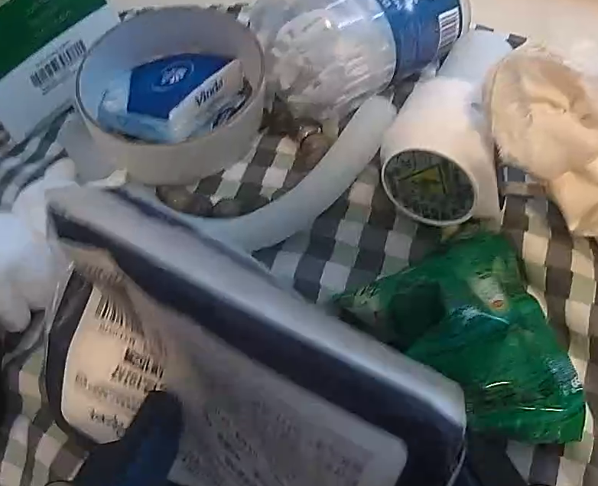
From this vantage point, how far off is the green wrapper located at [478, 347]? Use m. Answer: 0.111 meters
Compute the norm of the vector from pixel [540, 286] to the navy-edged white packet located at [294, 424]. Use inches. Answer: 4.1 inches
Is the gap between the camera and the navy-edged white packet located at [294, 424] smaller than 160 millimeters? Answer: Yes
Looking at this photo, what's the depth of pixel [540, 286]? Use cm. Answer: 14.2 centimeters
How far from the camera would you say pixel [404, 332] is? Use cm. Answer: 12.5 centimeters
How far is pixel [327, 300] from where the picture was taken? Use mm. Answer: 155 millimeters
